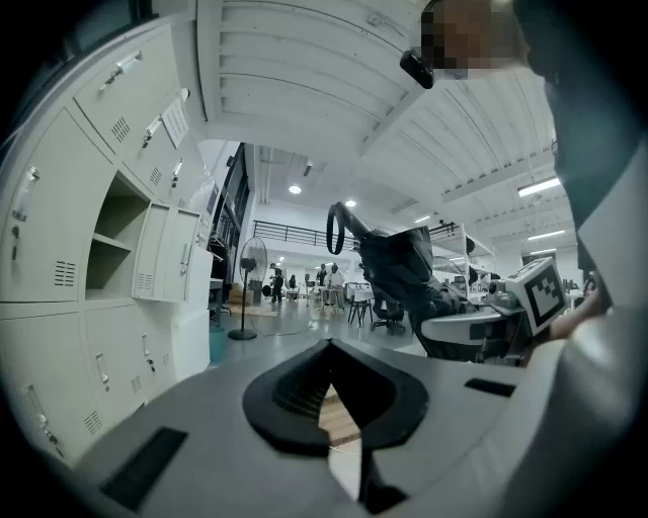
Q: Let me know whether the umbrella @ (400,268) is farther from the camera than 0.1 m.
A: yep
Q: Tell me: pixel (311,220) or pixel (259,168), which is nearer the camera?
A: Pixel (259,168), I think.
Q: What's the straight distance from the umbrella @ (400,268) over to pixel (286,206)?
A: Somewhere around 6.75 m.
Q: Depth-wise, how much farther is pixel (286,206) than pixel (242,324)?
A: By about 4.38 m.
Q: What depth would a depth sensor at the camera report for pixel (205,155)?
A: I'd estimate 1.39 m.
